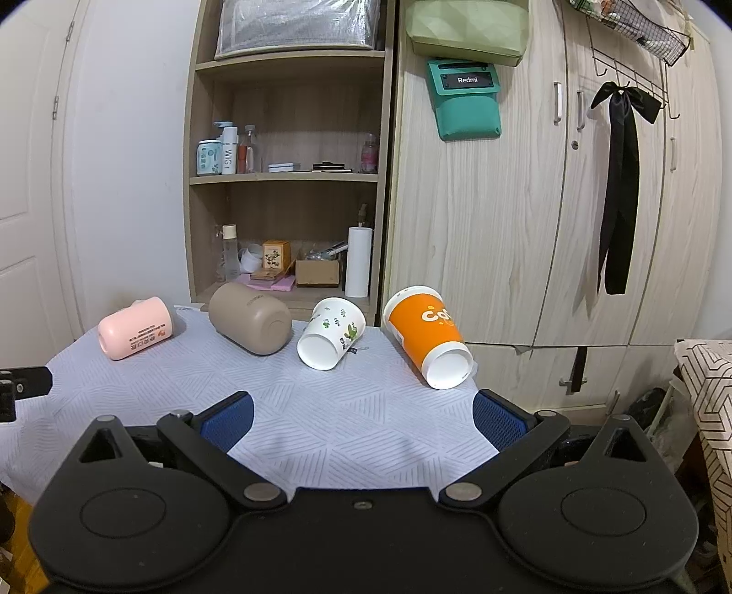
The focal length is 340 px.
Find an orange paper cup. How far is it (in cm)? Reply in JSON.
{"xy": [415, 314], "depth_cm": 42.4}
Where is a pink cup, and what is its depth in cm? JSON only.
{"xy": [141, 324], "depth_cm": 38.4}
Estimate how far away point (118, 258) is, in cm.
113.3
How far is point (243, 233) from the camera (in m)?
1.02
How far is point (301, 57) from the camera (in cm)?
60.2
